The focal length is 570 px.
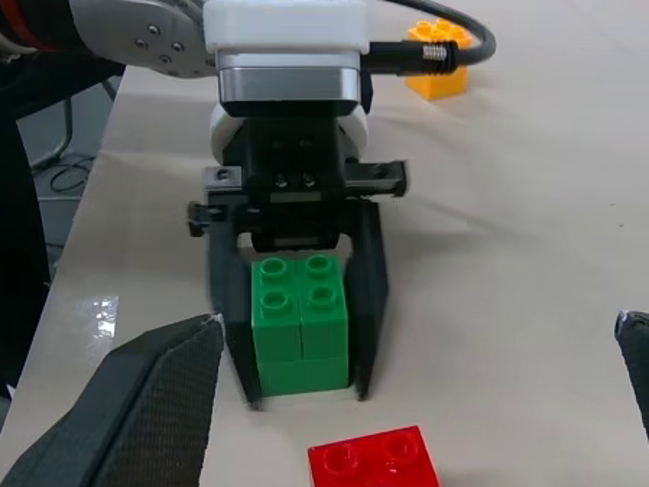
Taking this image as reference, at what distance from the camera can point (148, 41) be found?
247mm

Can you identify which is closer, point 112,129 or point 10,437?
point 10,437

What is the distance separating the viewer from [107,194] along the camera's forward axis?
293 millimetres

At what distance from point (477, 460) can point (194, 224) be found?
132 millimetres

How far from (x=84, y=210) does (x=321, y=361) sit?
15.5cm

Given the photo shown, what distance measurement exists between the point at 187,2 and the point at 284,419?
0.546 ft

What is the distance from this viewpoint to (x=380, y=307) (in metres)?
0.20

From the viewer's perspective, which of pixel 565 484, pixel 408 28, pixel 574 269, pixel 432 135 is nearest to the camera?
pixel 565 484

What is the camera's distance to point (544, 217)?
279 mm

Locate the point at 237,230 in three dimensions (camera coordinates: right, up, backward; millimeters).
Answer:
(-32, 5, -216)

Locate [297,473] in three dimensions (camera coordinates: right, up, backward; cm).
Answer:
(-0.9, -7.3, -18.0)

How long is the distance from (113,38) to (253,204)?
101mm

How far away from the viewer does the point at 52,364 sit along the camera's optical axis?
8.43 inches

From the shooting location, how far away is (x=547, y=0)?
548 millimetres

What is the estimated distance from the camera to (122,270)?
252mm

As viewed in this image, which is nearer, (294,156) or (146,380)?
(146,380)

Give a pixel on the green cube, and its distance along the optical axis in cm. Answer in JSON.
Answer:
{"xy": [307, 308], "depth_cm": 18.2}

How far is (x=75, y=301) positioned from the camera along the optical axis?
0.779 ft
